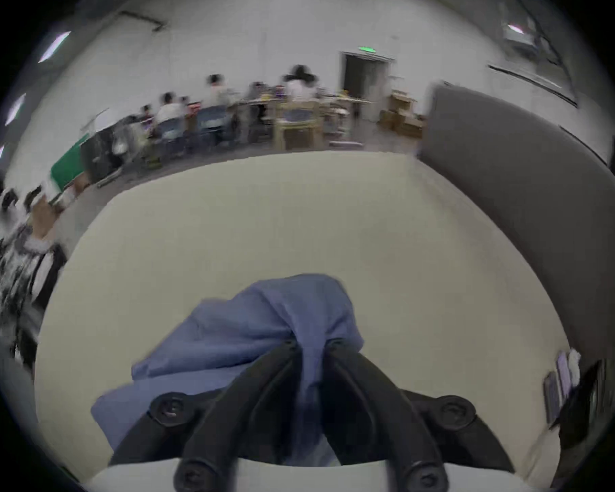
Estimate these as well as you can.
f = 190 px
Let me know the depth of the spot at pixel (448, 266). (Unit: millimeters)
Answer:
413 millimeters
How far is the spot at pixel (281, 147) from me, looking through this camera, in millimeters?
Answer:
2731 millimeters
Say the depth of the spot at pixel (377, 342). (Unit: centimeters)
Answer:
30.0 centimeters
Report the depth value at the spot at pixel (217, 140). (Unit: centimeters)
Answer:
274.8 centimeters
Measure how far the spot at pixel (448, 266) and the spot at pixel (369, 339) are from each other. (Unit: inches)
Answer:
11.8 inches
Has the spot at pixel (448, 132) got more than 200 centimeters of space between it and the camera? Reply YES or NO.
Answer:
NO
